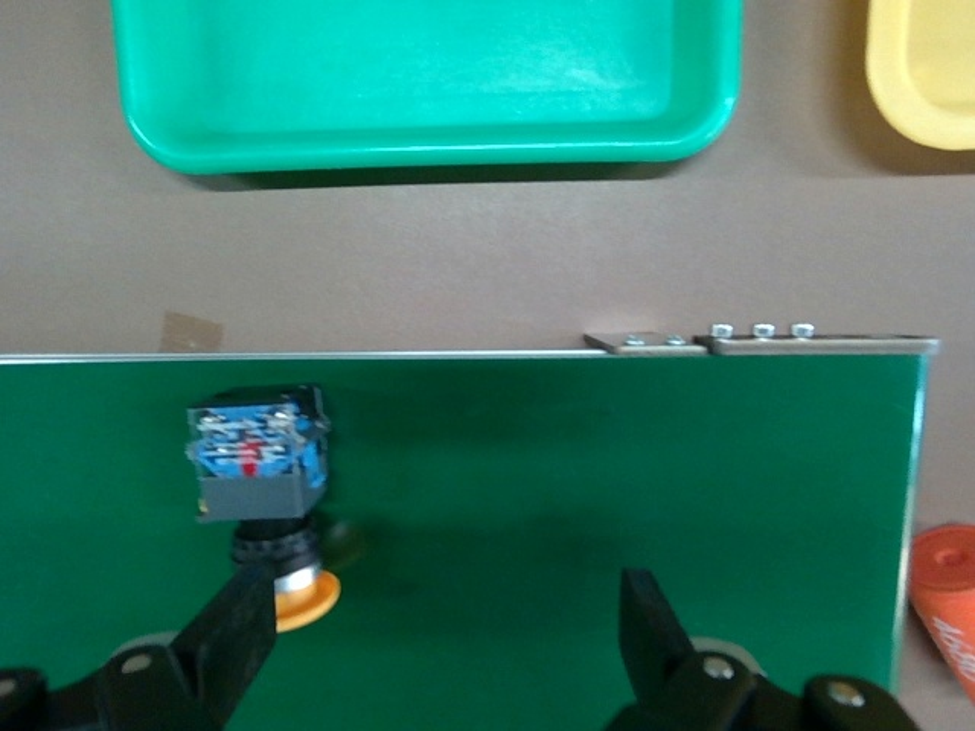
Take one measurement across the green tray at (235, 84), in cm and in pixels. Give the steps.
Physical size: about 25.3 cm
Edges: (121, 86), (738, 86)
Size in the image = 738 - 121 = 617 px
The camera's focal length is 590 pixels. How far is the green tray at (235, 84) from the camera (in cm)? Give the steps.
Depth = focal length * physical size / size in the image = 590 * 25.3 / 617 = 24.2 cm
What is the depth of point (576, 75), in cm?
25.7
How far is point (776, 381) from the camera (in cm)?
20.5
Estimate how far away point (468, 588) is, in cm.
21.9
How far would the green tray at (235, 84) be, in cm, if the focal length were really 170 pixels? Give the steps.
Depth = focal length * physical size / size in the image = 170 * 25.3 / 617 = 7.0 cm
